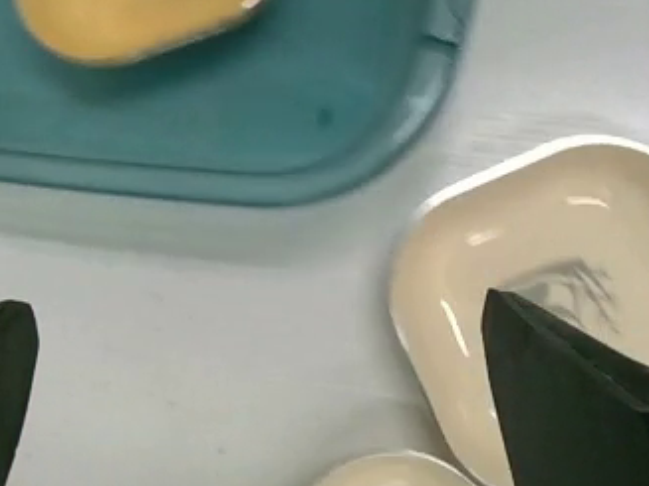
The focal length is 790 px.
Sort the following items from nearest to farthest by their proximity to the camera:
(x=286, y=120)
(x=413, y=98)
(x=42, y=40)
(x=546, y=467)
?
(x=546, y=467) < (x=413, y=98) < (x=42, y=40) < (x=286, y=120)

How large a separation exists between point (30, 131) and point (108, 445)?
175 mm

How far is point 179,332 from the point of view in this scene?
1.314 feet

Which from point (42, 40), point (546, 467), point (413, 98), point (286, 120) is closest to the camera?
point (546, 467)

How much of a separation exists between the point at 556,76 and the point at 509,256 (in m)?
0.093

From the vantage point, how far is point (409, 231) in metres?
0.375

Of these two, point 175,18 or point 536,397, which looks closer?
point 536,397

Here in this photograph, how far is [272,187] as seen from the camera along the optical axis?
12.58 inches

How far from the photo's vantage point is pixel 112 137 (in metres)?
0.417

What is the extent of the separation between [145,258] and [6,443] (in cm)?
27.9

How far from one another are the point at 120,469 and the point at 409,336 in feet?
0.529

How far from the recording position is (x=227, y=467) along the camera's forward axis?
390 millimetres

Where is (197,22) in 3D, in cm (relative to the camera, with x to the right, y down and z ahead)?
(-6.2, -10.8, 37.6)

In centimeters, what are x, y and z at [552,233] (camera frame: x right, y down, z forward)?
(10.9, -0.5, 38.1)

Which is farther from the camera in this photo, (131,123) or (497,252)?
(131,123)

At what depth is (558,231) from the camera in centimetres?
38.1

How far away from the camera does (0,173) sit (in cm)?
34.0

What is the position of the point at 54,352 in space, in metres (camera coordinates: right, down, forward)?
(-0.142, 0.057, 0.409)

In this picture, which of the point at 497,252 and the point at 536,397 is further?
the point at 497,252

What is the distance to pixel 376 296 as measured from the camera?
389mm

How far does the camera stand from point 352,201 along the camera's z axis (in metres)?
0.396

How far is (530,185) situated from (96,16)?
0.767 ft

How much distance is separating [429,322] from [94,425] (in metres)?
0.179
